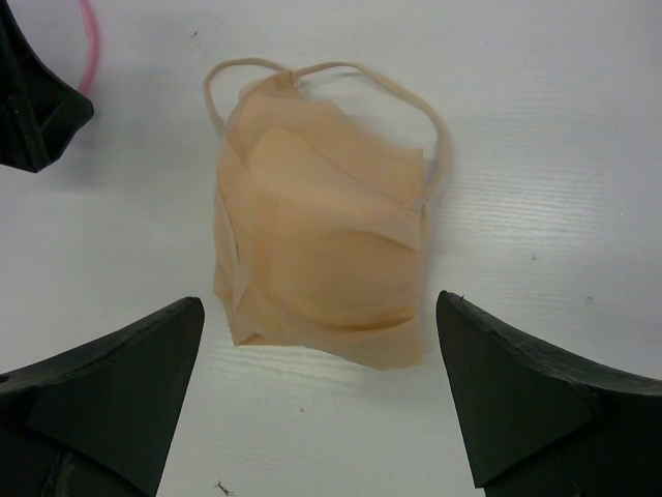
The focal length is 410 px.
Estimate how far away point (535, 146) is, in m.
0.257
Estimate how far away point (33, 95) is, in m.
0.248
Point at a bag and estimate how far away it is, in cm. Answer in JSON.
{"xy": [321, 223], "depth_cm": 23.4}
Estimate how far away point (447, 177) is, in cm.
26.9
